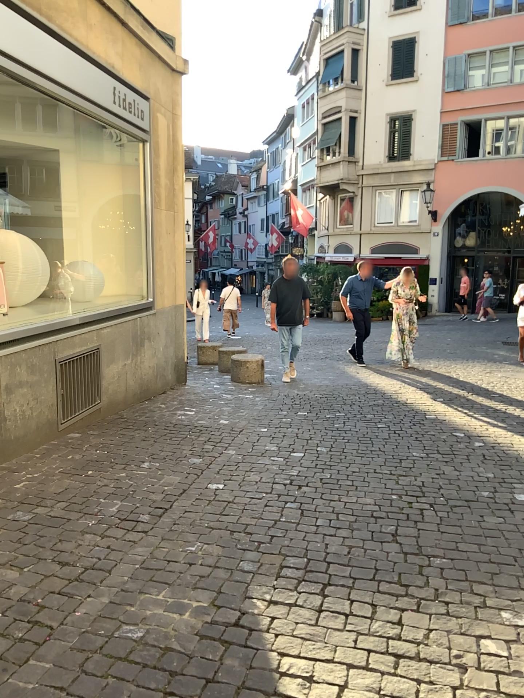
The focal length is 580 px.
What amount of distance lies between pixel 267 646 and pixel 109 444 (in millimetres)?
2729

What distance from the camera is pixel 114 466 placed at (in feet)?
13.3

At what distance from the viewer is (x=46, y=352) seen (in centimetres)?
439

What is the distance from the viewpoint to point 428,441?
495cm

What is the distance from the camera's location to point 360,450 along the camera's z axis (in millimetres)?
4691

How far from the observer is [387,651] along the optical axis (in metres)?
2.09

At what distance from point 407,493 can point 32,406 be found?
2.74 metres

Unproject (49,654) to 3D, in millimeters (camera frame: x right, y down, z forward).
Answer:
(-741, 1096, 2031)

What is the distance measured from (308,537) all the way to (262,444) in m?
1.75

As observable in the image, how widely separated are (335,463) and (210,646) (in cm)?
236

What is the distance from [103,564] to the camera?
267 centimetres

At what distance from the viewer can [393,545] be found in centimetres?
297

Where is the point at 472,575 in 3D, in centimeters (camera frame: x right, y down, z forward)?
(97, 108, 267)

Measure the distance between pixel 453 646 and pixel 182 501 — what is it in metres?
1.79

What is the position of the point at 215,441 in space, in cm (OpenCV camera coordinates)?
(-37, 83, 479)

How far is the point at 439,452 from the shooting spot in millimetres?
4652

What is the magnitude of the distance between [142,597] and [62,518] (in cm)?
94

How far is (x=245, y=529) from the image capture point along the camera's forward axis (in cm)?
312
